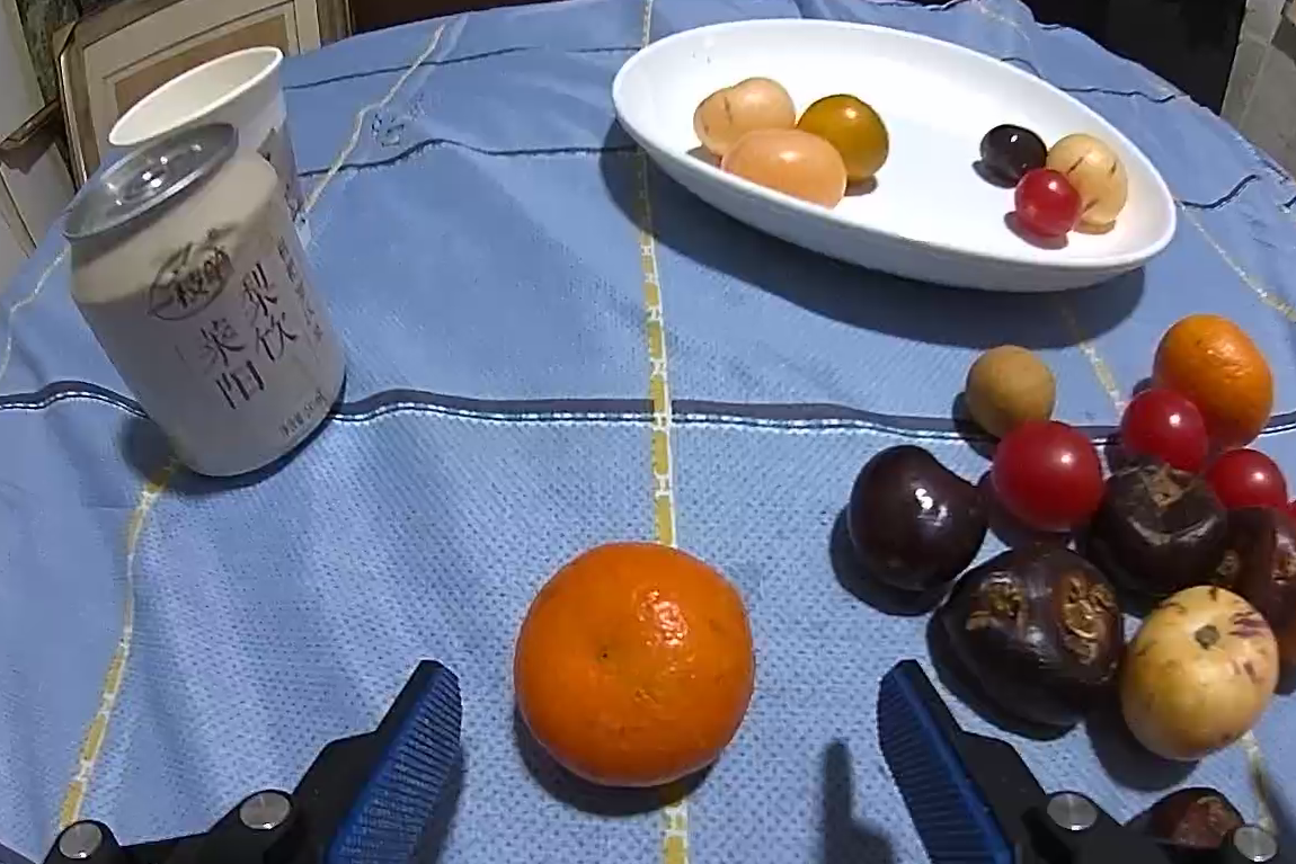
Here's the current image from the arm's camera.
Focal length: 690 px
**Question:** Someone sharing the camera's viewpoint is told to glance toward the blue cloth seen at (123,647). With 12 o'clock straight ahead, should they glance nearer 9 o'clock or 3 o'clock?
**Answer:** 9 o'clock

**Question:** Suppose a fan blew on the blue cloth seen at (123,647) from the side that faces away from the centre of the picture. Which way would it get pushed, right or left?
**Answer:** right

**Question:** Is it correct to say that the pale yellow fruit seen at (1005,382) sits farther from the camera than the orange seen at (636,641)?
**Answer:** yes

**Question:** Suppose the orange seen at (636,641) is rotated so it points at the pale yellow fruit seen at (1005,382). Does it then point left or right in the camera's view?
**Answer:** right

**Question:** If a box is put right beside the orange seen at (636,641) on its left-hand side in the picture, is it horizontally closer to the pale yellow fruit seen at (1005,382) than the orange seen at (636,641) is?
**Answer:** no

